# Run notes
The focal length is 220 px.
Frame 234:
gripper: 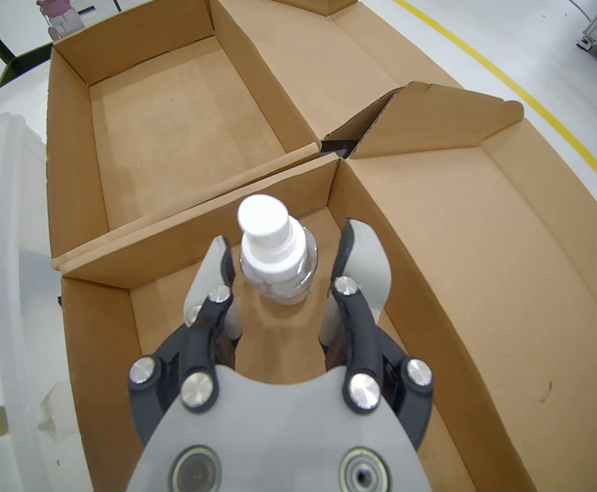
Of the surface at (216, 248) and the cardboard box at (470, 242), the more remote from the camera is the cardboard box at (470, 242).
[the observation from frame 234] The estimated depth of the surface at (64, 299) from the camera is 14 cm.
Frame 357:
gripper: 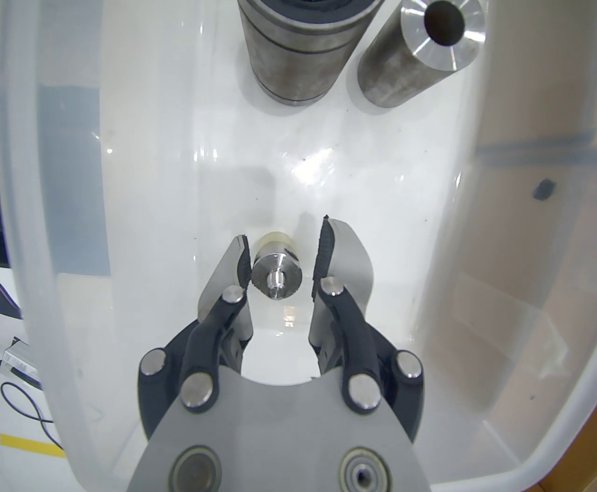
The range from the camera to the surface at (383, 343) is 8 cm.
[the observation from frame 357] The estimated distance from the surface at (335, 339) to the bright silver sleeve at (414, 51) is 11 cm.
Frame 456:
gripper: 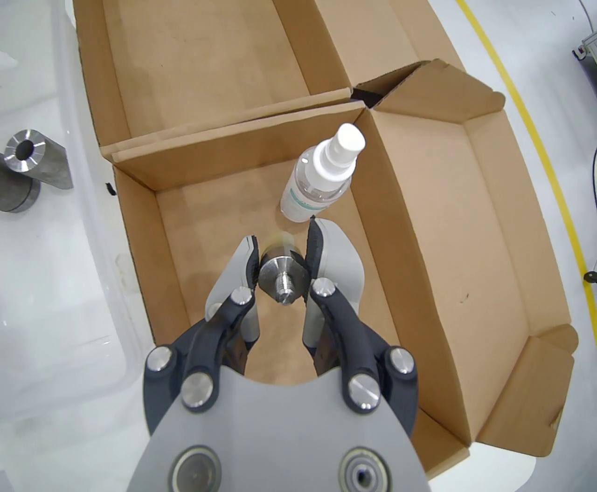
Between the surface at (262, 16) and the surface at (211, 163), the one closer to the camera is the surface at (211, 163).
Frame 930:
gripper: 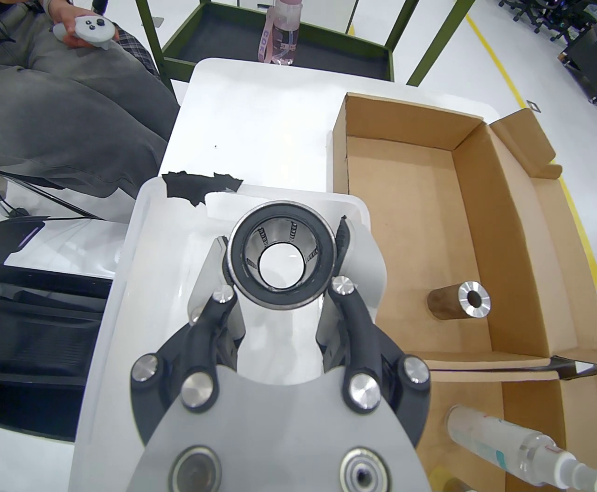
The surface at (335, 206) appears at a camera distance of 20 cm.
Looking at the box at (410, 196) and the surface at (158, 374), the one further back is the box at (410, 196).
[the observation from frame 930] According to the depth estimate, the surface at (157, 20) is 137 cm from the camera.
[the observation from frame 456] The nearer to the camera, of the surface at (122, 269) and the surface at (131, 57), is the surface at (122, 269).
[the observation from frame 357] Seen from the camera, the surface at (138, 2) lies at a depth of 11 cm.
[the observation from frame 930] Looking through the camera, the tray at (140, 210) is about 18 cm away.
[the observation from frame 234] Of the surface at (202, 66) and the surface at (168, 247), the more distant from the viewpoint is the surface at (202, 66).
